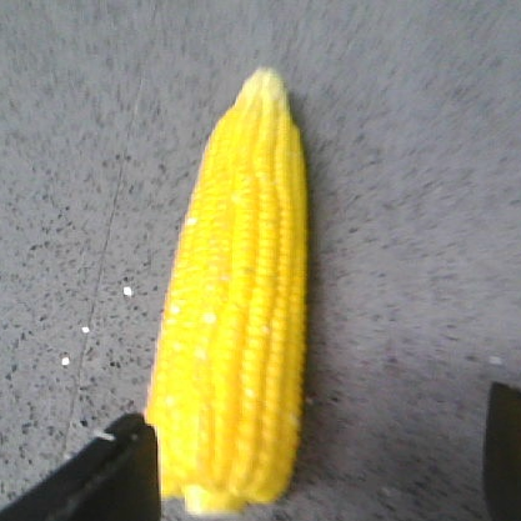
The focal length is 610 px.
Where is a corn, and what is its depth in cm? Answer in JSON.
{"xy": [224, 394], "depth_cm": 19.1}
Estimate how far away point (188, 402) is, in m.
0.19
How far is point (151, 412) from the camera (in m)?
0.20
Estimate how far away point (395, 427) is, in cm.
23.2
